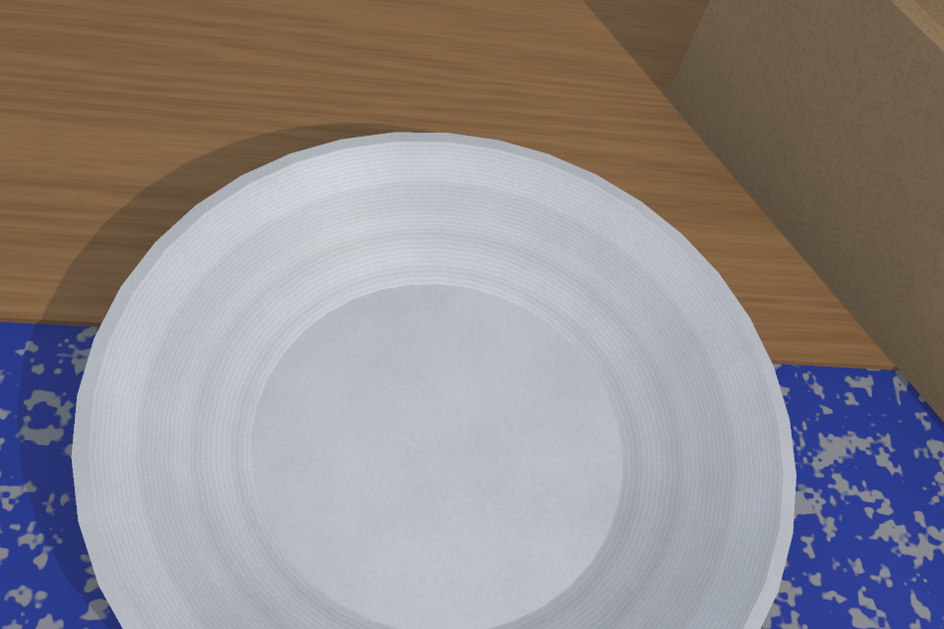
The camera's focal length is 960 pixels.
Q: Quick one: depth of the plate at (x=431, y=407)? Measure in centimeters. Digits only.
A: 22.6
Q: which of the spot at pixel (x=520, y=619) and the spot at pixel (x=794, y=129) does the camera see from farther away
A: spot at pixel (x=794, y=129)
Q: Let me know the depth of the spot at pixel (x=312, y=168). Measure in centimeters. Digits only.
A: 23.4
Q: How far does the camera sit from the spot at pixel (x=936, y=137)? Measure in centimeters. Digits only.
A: 21.7
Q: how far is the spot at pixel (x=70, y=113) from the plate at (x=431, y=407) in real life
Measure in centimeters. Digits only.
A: 12.8
